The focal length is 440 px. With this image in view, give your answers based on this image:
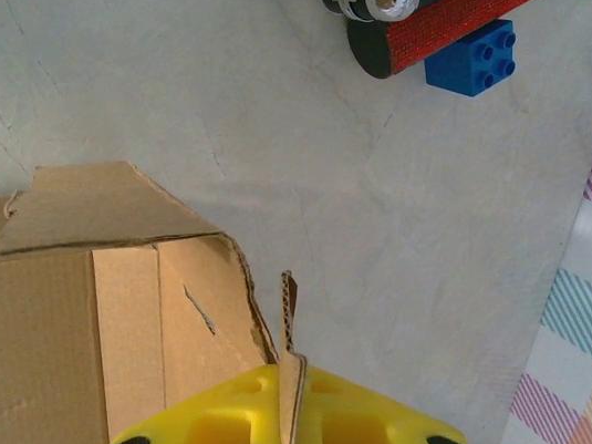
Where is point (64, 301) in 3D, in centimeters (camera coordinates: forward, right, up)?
(21.2, -11.5, -4.0)

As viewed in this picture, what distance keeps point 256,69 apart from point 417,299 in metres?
0.255

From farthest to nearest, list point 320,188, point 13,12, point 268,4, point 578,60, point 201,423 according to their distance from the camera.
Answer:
point 578,60 > point 320,188 > point 268,4 > point 13,12 > point 201,423

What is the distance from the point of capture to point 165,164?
222 mm

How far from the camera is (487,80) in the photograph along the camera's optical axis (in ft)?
0.825

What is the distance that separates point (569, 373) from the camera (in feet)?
1.717

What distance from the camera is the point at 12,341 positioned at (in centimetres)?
20.6

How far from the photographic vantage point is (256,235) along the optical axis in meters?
0.270

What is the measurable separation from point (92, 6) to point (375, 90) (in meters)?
0.159

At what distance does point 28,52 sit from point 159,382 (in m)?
0.180

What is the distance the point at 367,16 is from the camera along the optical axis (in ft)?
0.608

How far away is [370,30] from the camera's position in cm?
21.6

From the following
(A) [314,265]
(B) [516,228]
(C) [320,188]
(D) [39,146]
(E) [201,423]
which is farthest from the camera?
(B) [516,228]

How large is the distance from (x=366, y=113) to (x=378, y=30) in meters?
0.064

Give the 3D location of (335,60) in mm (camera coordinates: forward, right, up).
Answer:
(242, 22, 90)

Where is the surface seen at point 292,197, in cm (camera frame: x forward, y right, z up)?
(27.0, -0.2, 1.5)

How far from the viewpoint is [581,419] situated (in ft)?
1.732

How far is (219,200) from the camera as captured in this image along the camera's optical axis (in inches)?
9.71

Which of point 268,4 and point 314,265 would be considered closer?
point 268,4

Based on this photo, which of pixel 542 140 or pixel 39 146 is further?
pixel 542 140

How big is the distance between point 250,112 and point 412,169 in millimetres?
134

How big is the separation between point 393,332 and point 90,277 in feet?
0.887

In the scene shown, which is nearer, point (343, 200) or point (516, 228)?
point (343, 200)
